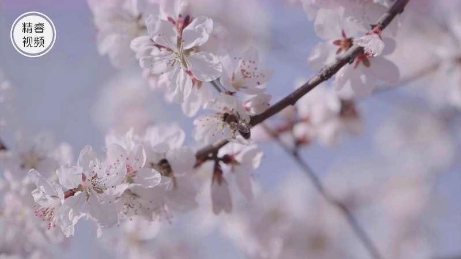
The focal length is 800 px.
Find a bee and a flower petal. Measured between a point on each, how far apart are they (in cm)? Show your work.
Bee: at (237, 124), depth ≈ 30.8 cm
Flower petal: at (204, 66), depth ≈ 31.2 cm
Offset in the image plane ≈ 2.6 cm
Depth offset = 31.2 − 30.8 = 0.4 cm
Distance = √(offset in the image plane² + depth offset²) = √(2.6² + 0.4²) = 2.6 cm
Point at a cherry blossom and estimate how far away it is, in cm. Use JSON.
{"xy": [178, 55], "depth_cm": 31.8}
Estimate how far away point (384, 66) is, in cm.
34.0
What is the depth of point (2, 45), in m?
0.376
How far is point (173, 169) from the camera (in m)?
0.328
